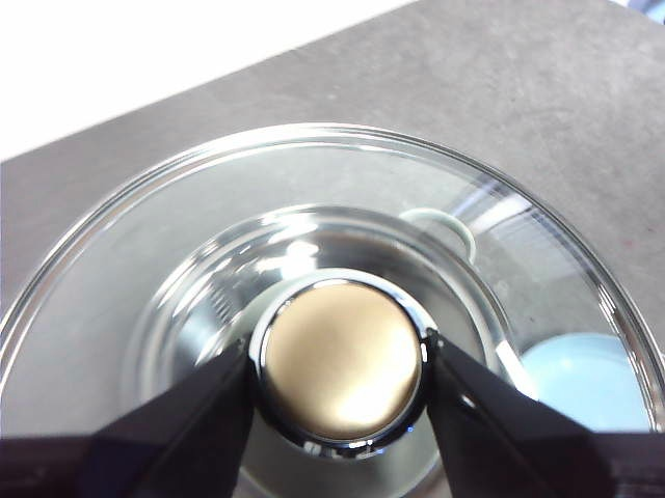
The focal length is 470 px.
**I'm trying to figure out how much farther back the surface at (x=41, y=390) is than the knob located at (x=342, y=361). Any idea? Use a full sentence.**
The extra depth of the surface at (x=41, y=390) over the knob located at (x=342, y=361) is 320mm.

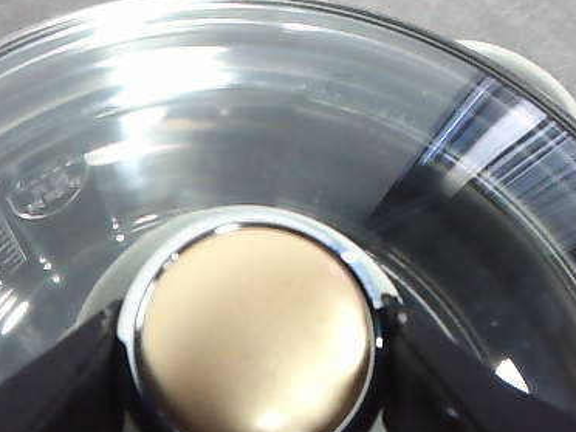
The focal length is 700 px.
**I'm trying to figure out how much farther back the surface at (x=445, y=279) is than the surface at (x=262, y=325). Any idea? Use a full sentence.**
The extra depth of the surface at (x=445, y=279) over the surface at (x=262, y=325) is 76mm.

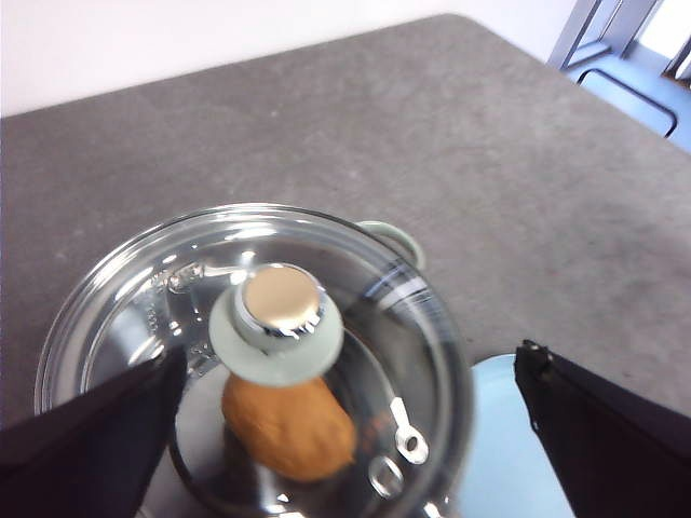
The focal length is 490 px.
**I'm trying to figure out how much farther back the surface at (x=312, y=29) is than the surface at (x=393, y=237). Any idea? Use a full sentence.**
The extra depth of the surface at (x=312, y=29) over the surface at (x=393, y=237) is 420mm.

